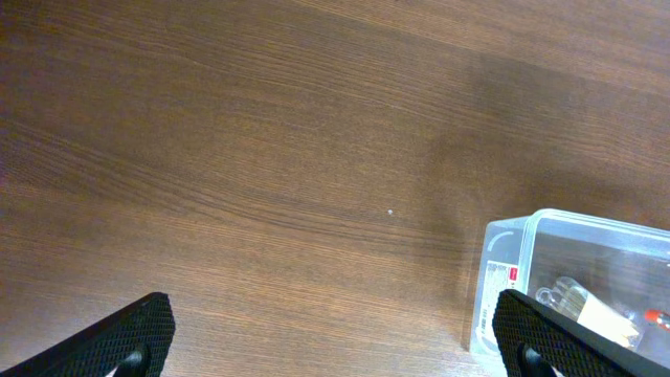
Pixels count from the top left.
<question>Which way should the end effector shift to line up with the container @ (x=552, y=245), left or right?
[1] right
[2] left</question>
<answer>1</answer>
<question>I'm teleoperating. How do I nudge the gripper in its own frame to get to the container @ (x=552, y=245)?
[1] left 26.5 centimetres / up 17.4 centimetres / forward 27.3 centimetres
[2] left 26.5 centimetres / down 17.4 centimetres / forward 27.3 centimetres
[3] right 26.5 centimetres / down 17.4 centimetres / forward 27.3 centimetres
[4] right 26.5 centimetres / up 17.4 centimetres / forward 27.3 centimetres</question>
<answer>3</answer>
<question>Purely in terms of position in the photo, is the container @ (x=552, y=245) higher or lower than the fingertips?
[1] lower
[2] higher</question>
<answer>2</answer>
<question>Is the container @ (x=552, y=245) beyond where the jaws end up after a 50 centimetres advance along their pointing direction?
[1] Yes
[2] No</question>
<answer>2</answer>
